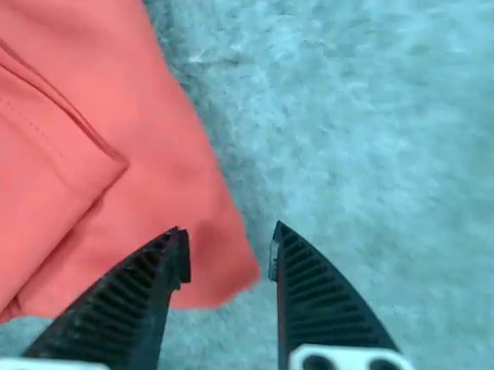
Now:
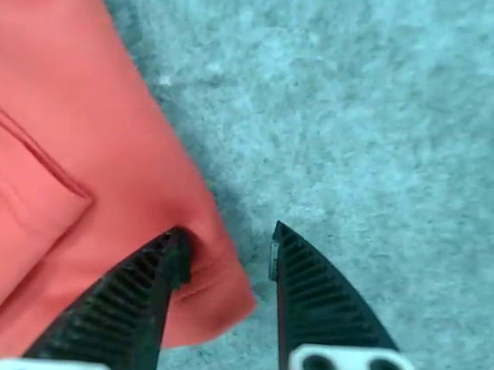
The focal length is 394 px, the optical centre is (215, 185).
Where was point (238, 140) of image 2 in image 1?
[254, 111]
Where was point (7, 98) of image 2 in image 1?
[60, 78]
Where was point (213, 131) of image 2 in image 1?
[233, 103]
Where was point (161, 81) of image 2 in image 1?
[191, 59]
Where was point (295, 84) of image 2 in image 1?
[302, 62]
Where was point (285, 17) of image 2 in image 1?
[293, 7]
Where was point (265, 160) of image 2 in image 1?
[277, 129]
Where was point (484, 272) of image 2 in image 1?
[467, 226]
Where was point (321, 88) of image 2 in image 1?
[323, 65]
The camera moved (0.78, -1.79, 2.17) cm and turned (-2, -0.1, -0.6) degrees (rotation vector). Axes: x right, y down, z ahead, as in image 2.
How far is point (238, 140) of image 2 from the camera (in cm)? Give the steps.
In image 1: (254, 111)
Lens distortion: small
With the camera's turn undone = (254, 111) rotated by (2, 0.1, 0.6) degrees = (256, 97)
Disparity in y = 97 - 140 = -43 px
Pixels from centre = 97 - 185 = -88 px
Depth = (focal length × move down - pixels from centre × move ahead) / disparity = (394 × (-1.79) - (-88) × 2.17) / (-43) = (-705.26 - (-190.96)) / (-43) = -514.3 / (-43) = 12.0 cm
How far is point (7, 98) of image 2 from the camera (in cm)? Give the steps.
In image 1: (60, 78)
Lens distortion: small
With the camera's turn undone = (60, 78) rotated by (2, 0.1, 0.6) degrees = (60, 62)
Disparity in x = 60 - 7 = 53 px
Pixels from centre = 60 - 215 = -155 px
Depth = (focal length × move right - pixels from centre × move ahead) / disparity = (394 × 0.78 - (-155) × 2.17) / 53 = (307.32 - (-336.35)) / 53 = 643.67 / 53 = 12.1 cm
